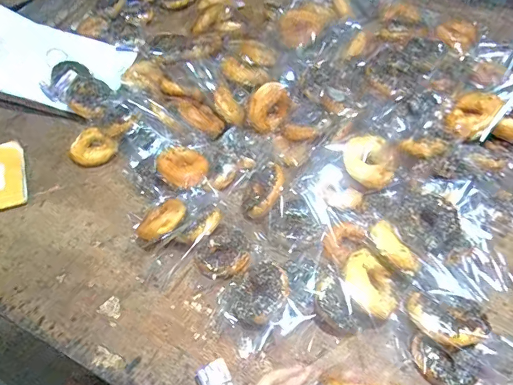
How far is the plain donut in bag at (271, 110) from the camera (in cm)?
75.6
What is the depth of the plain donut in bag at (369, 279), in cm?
56.7
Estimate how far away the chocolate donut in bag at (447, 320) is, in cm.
54.0
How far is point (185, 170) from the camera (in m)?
0.696
